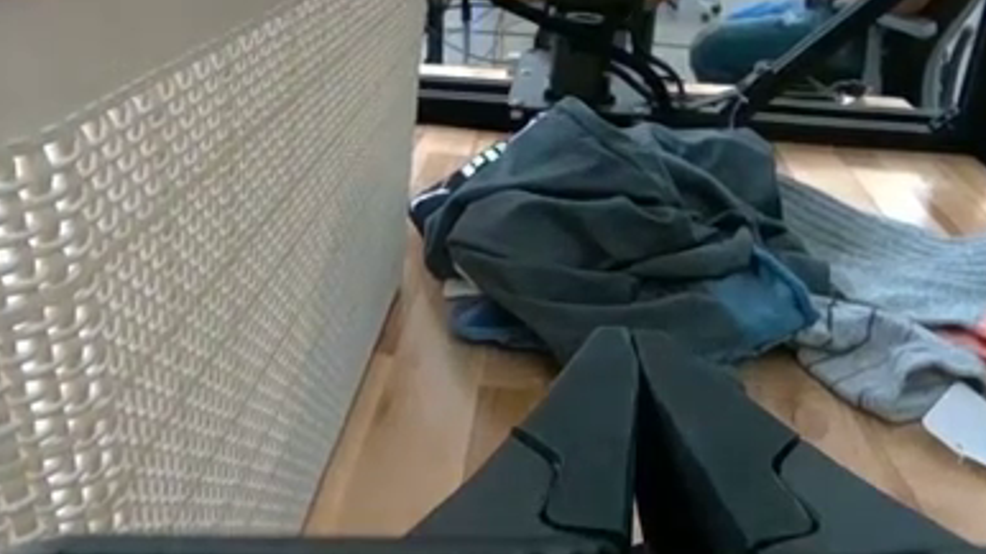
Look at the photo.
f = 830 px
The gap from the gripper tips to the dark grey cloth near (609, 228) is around 30.0 cm.
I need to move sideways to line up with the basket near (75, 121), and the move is 8.3 cm left.
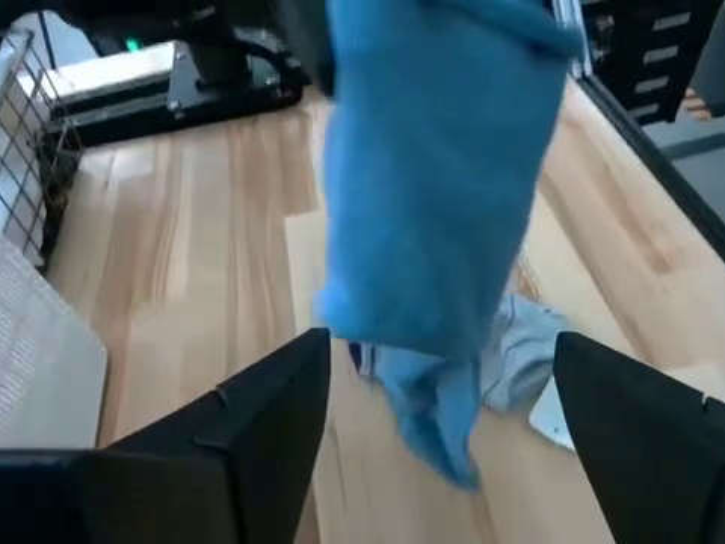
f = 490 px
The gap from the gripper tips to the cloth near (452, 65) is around 6.4 cm.
